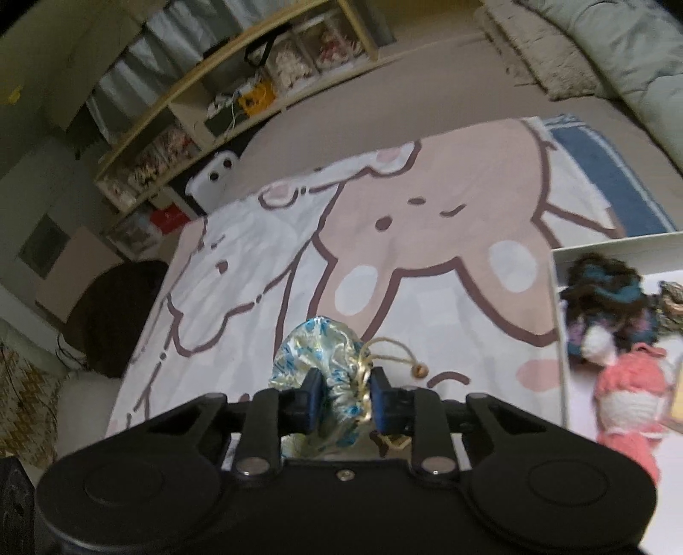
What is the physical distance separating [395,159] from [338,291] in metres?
0.235

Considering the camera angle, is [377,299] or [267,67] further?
[267,67]

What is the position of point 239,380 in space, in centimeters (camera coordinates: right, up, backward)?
(-12.8, -9.7, -34.7)

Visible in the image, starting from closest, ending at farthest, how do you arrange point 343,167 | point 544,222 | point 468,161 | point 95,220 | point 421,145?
point 544,222 < point 468,161 < point 421,145 < point 343,167 < point 95,220

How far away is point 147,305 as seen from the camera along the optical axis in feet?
3.313

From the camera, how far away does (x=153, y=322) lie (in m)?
0.500

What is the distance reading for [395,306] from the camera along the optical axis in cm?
31.3

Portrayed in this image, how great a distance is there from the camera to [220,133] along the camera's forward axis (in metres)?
1.046

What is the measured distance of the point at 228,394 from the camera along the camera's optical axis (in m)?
0.342

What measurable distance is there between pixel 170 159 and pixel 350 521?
1.524 metres

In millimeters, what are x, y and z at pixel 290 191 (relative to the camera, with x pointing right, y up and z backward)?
(-101, 181, -525)

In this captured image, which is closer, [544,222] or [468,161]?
[544,222]

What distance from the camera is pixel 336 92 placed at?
777mm

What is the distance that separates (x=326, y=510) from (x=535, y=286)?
0.275 metres

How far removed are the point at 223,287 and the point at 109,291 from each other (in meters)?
0.884

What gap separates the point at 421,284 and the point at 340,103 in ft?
2.088

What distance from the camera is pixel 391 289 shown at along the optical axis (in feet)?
1.073

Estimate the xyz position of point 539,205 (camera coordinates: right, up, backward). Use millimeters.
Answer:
(206, 99, -289)

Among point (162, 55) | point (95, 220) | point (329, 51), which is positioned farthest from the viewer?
point (95, 220)

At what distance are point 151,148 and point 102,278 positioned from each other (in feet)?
2.121

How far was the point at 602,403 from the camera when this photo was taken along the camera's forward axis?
0.151m

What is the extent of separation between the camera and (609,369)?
151mm
